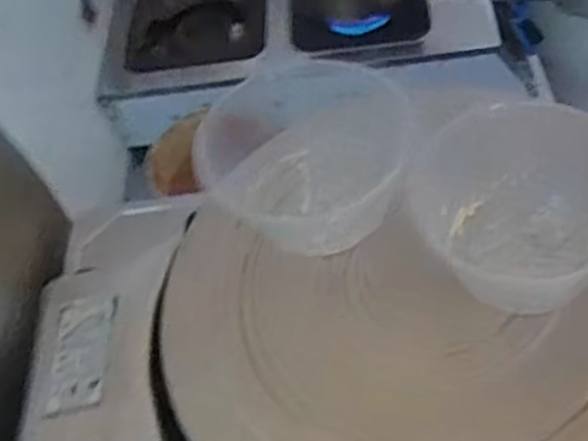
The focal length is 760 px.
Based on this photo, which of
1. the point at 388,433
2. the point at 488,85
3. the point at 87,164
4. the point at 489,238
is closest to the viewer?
the point at 388,433

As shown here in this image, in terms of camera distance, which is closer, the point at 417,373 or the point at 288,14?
the point at 417,373

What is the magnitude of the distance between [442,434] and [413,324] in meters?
0.079

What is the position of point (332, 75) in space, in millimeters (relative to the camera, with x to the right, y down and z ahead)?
(49, -182, 950)

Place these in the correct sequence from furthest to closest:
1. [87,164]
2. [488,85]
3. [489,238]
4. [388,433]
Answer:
1. [87,164]
2. [488,85]
3. [489,238]
4. [388,433]

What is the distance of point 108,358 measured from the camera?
0.617 meters

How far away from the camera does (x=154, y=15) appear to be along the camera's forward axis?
3.536ft

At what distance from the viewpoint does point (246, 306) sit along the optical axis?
56.5cm

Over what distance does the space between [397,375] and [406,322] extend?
3.8cm

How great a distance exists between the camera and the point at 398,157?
0.614m

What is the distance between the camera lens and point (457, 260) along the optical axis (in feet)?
1.841

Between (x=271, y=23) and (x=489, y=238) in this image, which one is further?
(x=271, y=23)

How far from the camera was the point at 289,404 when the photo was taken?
0.524 meters

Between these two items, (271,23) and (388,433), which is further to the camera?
(271,23)

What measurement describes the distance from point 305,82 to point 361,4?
0.395ft

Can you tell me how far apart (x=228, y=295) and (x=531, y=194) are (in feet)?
0.817

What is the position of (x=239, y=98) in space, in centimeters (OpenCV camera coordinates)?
(-6.6, -15.2, 96.0)

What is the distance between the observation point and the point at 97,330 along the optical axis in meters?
0.637

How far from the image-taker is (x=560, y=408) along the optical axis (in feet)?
1.630

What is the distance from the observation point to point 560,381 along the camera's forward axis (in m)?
0.508

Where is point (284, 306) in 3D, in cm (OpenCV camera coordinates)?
(-0.5, 6.2, 55.8)

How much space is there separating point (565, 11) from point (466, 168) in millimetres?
775

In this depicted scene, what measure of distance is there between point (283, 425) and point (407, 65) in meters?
0.552
